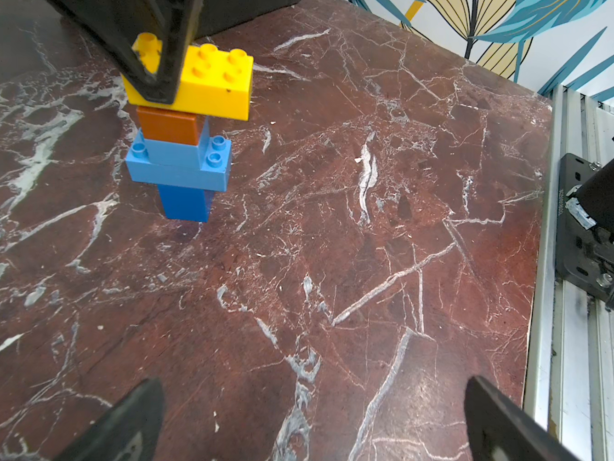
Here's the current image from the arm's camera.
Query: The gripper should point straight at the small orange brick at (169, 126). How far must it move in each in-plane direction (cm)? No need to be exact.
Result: left by 8 centimetres / up by 5 centimetres
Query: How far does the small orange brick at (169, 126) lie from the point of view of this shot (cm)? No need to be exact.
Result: 18 centimetres
